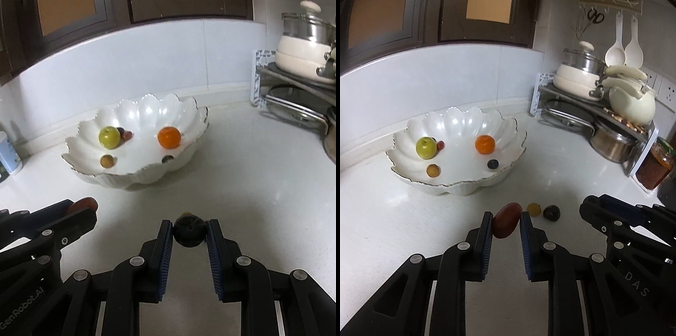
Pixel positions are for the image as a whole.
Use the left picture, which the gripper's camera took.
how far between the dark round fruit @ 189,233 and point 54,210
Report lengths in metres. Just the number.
0.107

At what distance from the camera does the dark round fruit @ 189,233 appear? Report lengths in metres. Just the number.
0.114

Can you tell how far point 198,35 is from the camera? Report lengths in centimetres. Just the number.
38.9

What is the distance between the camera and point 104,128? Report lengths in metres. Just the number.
0.386

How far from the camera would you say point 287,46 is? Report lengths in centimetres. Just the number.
28.0

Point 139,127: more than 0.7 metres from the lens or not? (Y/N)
N.

